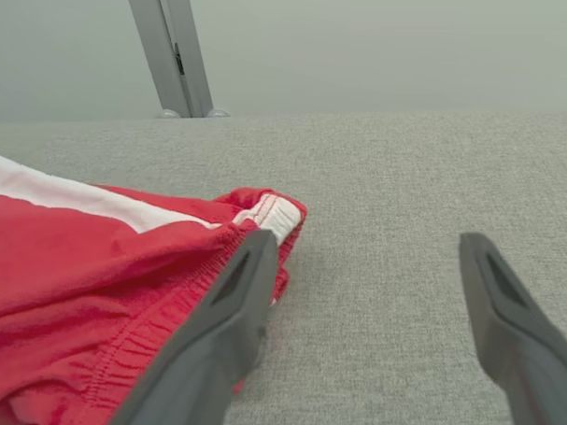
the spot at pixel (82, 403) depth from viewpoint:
17.8 cm
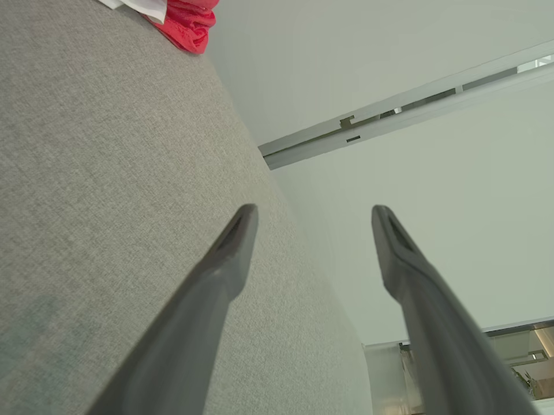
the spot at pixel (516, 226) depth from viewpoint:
76.7 cm
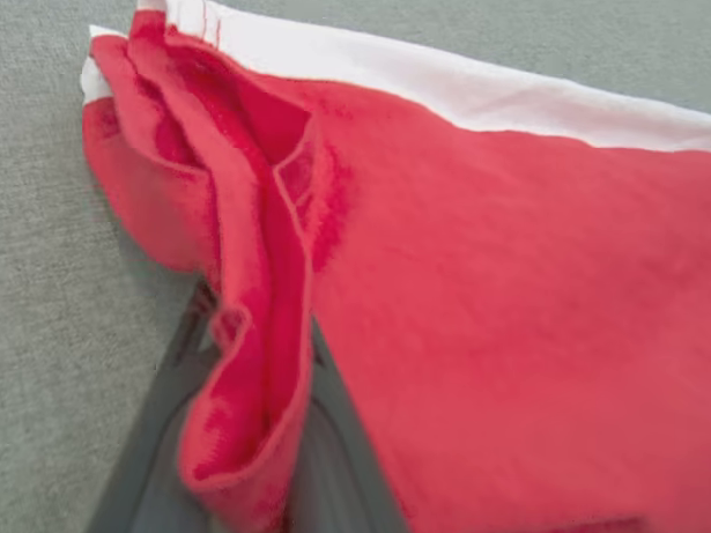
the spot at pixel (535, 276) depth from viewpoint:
15.9 cm
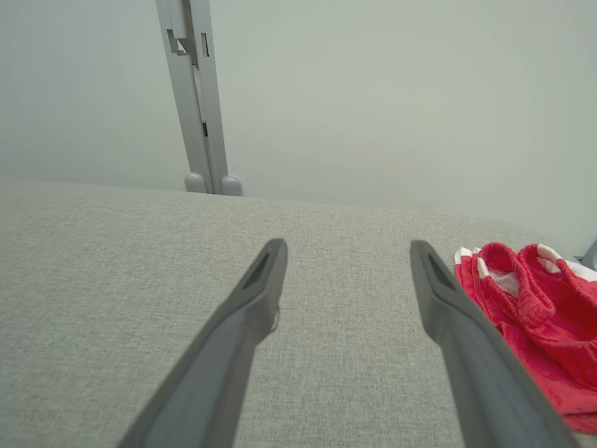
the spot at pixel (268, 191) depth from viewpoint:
69.2 cm
